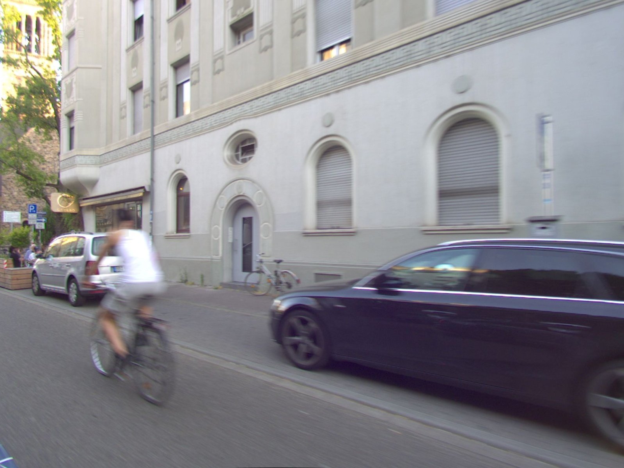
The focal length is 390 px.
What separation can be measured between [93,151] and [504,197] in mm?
16340

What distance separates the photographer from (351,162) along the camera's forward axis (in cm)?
888

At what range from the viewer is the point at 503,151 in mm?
6926

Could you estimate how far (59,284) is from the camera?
28.4 ft

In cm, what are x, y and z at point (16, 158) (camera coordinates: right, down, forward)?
(-2341, -585, 2908)

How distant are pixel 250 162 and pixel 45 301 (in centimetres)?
619

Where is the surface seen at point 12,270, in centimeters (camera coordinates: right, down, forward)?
(-915, 109, 1121)

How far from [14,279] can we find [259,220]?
25.5 feet

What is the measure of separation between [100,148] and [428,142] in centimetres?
1471

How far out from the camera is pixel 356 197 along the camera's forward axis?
28.0ft

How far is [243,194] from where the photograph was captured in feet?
35.0

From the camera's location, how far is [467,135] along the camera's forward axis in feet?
24.1

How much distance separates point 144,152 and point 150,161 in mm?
743

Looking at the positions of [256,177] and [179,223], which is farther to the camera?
[179,223]

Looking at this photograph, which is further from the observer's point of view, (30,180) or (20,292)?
(30,180)

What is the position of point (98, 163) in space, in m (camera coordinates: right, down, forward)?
(-9.48, -3.02, 16.56)

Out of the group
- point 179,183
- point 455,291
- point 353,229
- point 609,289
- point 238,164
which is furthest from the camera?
point 179,183

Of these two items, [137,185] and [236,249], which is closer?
[236,249]

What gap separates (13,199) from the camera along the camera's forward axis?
41304mm

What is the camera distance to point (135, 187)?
1450cm

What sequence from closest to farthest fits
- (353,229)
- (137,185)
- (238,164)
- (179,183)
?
(353,229) → (238,164) → (179,183) → (137,185)

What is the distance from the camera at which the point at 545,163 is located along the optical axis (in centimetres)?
639

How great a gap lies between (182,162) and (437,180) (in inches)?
331
